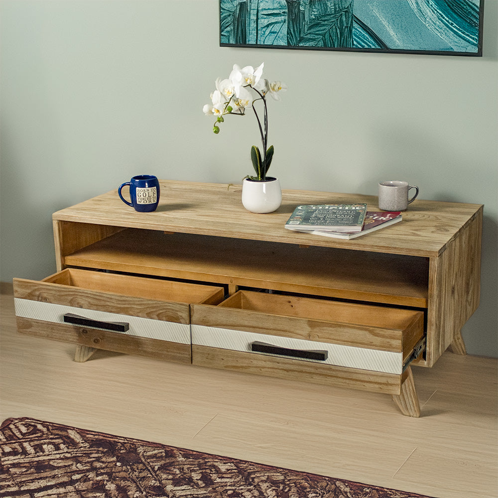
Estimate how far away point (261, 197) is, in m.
1.927
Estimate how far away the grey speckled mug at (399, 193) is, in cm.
191.7
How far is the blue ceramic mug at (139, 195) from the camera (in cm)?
198.5
